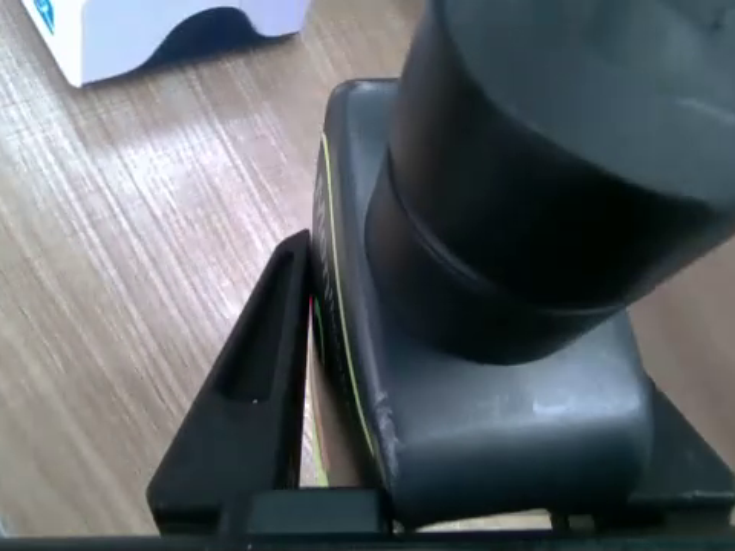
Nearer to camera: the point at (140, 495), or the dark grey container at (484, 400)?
dark grey container at (484, 400)
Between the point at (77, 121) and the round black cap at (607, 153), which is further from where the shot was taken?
point at (77, 121)
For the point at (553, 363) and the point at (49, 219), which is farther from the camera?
point at (49, 219)
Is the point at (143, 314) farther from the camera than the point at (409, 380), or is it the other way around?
point at (143, 314)
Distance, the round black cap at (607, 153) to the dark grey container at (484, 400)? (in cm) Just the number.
4.0
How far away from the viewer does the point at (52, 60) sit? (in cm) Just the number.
20.7
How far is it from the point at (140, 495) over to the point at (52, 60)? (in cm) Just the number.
18.2
